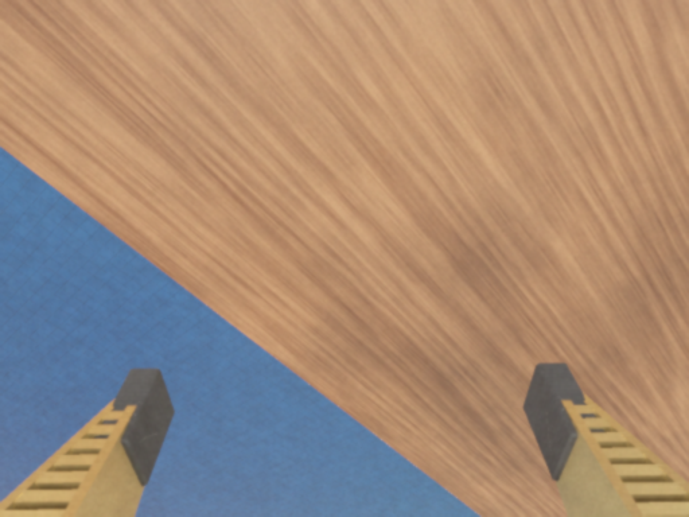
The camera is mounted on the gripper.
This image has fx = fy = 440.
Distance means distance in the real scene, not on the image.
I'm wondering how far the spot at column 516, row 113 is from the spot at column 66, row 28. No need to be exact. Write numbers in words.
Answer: nine inches
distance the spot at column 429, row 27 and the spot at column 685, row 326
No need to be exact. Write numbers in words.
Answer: eleven inches
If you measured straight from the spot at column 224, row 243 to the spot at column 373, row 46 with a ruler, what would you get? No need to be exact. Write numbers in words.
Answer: six inches
